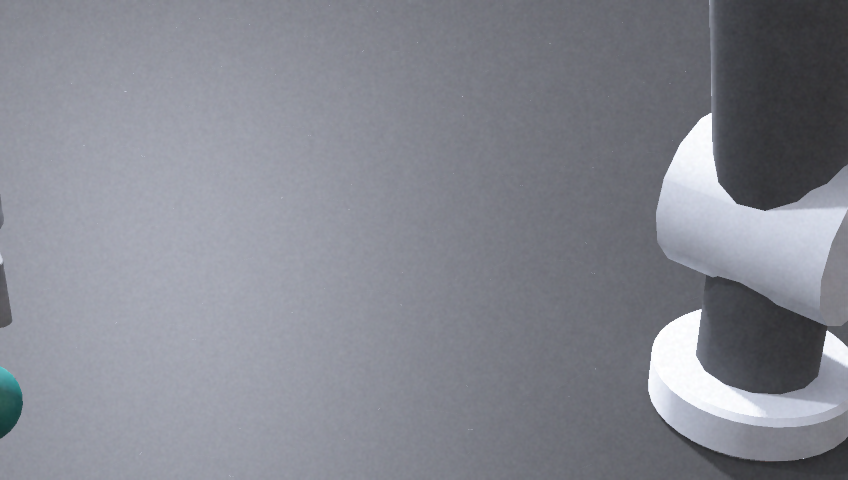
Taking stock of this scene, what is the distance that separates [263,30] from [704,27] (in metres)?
0.518

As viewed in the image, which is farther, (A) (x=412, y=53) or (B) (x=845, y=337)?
(A) (x=412, y=53)

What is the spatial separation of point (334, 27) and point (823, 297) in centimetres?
87.1

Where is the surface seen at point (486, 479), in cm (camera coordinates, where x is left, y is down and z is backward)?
(-3.9, 15.0, -80.1)

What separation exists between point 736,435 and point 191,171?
0.580 m

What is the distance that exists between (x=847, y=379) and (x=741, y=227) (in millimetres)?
150

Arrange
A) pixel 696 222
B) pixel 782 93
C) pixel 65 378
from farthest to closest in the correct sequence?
pixel 65 378 → pixel 696 222 → pixel 782 93

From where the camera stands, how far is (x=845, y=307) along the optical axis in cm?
78.0

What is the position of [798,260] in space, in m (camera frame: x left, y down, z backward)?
(-0.218, 0.012, -0.742)

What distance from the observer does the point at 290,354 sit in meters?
0.919

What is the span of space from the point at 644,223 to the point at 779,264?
340mm

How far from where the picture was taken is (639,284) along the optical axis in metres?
1.003

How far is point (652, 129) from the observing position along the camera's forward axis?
1.254 m

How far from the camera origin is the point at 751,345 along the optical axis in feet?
2.648

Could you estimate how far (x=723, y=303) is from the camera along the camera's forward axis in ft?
2.655

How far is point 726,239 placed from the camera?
772 mm

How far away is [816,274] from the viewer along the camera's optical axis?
2.413 feet

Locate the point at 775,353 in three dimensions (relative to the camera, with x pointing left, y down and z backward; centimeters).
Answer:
(-22.2, 7.2, -80.6)

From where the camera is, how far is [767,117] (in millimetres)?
710

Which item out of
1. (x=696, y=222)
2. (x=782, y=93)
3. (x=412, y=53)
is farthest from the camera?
(x=412, y=53)

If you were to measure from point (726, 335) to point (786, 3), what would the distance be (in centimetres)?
24.0

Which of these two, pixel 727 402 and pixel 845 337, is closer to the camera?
pixel 727 402
